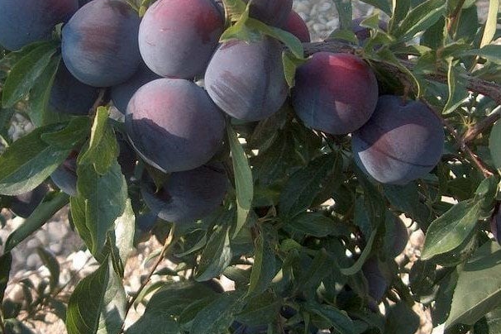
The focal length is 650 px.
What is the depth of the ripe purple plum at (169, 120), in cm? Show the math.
Edge pixels: (124, 124), (225, 124)
Real span ≈ 7.3 cm
Span in the image = 225 − 124 = 101 px
Depth = focal length × real span ÷ span in the image = 650 × 7.3 ÷ 101 = 47.0 cm
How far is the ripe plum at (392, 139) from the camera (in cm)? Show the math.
Edge pixels: (351, 140), (444, 139)
Real span ≈ 7.4 cm
Span in the image = √((444 − 351)² + (140 − 139)²) = 93 px
Depth = focal length × real span ÷ span in the image = 650 × 7.4 ÷ 93 = 51.7 cm
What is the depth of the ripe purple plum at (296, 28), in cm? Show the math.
Edge pixels: (284, 21), (310, 39)
Real span ≈ 2.6 cm
Span in the image = √((310 − 284)² + (39 − 21)²) = 32 px
Depth = focal length × real span ÷ span in the image = 650 × 2.6 ÷ 32 = 52.8 cm
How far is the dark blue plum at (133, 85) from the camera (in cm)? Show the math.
Edge pixels: (148, 69), (114, 106)
Real span ≈ 4.2 cm
Span in the image = √((148 − 114)² + (106 − 69)²) = 50 px
Depth = focal length × real span ÷ span in the image = 650 × 4.2 ÷ 50 = 54.6 cm
